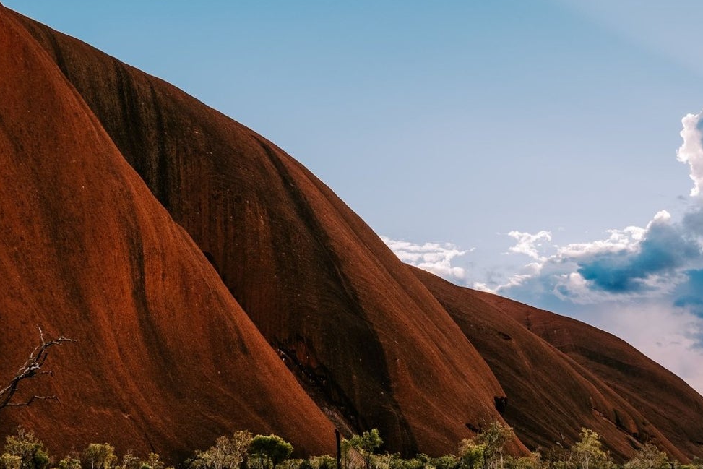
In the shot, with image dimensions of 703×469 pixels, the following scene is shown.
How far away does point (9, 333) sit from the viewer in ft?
204

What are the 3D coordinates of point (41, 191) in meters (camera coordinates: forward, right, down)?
(76.44, -32.95, -4.47)

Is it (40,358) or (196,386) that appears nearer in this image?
(40,358)

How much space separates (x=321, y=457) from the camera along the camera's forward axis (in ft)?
246

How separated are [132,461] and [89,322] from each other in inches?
619

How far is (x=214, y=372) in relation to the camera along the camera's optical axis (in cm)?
8066

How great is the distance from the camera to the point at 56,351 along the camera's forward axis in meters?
66.7

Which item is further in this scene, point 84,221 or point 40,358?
point 84,221

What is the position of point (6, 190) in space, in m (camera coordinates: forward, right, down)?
(72.80, -34.88, -4.39)

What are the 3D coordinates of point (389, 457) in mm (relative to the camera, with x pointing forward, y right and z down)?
(78135, 4449, 25446)

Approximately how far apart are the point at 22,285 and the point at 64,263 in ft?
21.1

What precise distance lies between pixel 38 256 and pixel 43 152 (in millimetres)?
14280

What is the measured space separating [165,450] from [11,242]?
25.3m

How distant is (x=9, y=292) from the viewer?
65547 mm

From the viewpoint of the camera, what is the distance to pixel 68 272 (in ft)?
239

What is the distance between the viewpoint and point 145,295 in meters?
79.8

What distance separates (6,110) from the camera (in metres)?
79.2

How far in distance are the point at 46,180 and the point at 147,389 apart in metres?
25.6

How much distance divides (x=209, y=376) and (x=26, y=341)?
22.1 metres

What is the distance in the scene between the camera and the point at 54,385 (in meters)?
63.9
